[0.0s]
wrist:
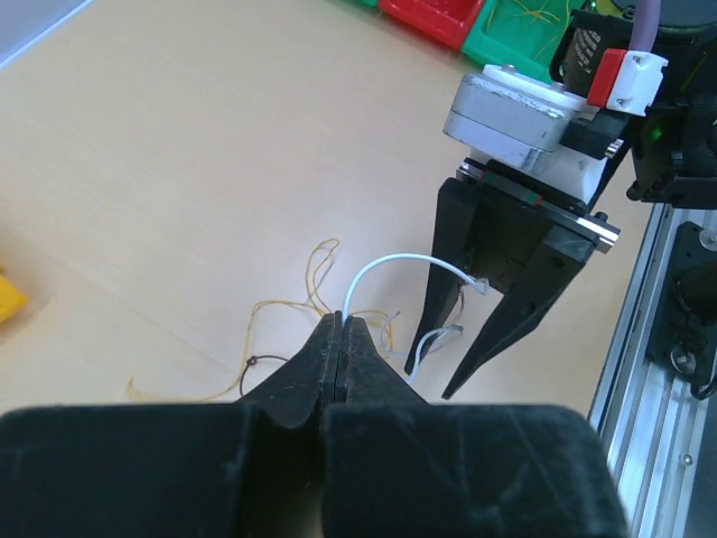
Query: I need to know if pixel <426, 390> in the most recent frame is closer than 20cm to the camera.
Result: No.
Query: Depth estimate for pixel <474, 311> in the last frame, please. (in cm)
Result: 45.1cm.
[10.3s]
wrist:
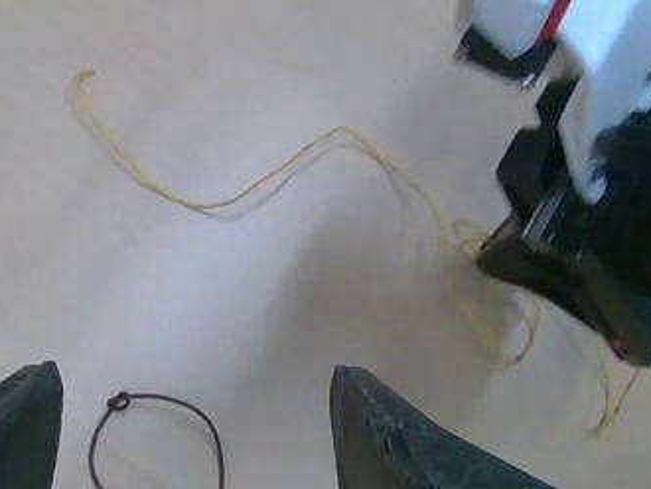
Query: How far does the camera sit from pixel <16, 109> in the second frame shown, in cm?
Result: 33.6cm.
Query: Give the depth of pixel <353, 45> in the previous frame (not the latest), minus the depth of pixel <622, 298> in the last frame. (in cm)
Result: 29.4cm.
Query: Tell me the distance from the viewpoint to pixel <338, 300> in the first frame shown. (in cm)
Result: 42.9cm.
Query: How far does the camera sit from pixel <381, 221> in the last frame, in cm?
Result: 36.9cm.
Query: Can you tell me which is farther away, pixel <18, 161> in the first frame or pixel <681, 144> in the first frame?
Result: Pixel <18, 161> in the first frame.
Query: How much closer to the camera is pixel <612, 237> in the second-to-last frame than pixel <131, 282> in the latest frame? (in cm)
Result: 13.3cm.
